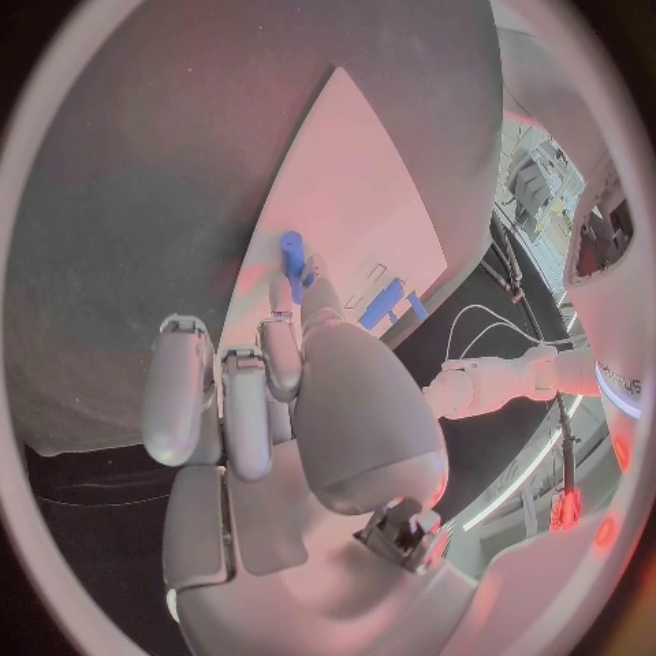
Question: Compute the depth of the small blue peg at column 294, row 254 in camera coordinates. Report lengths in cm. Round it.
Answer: Around 11 centimeters

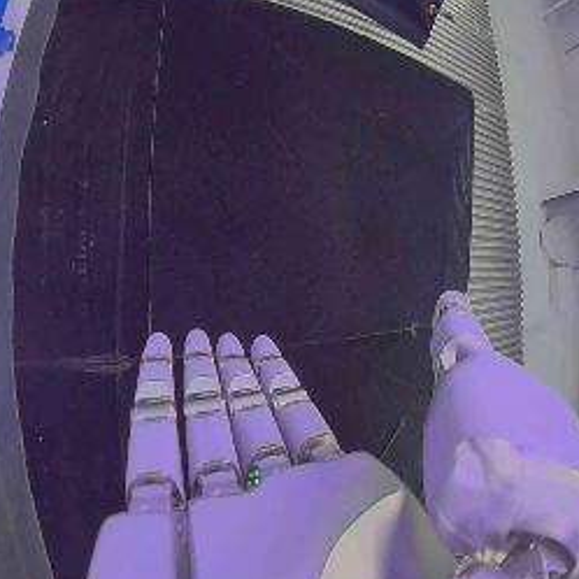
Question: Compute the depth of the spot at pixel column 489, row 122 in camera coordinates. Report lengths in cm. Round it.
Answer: Around 114 centimeters

